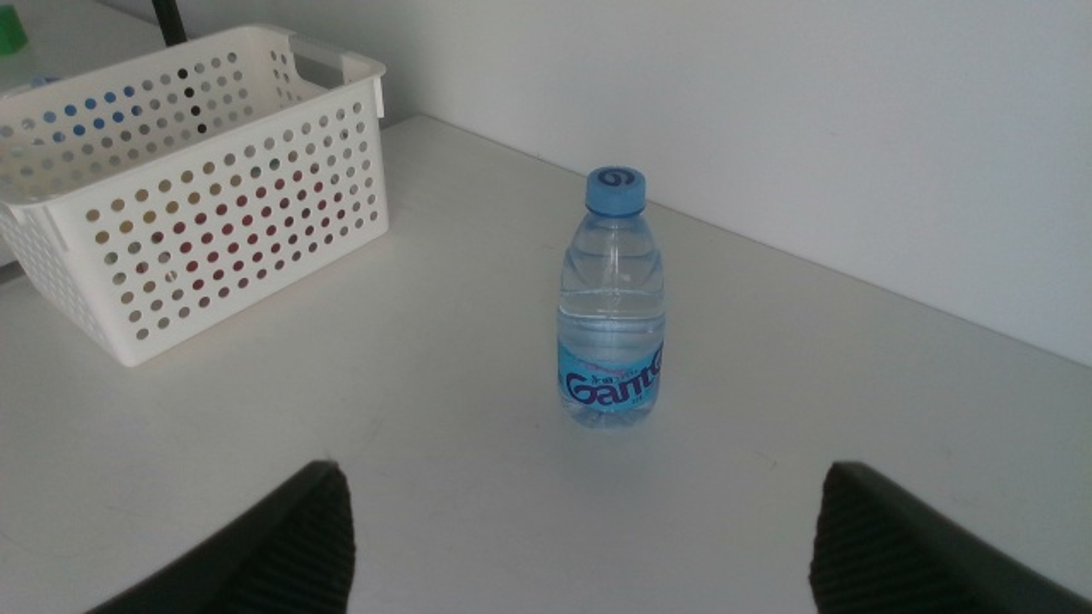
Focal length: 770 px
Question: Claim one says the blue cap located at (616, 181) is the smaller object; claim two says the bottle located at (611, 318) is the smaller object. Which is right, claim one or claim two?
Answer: claim one

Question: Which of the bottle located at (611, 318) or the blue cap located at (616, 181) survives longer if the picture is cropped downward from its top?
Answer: the bottle

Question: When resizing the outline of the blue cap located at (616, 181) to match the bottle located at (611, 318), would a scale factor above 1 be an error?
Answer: no

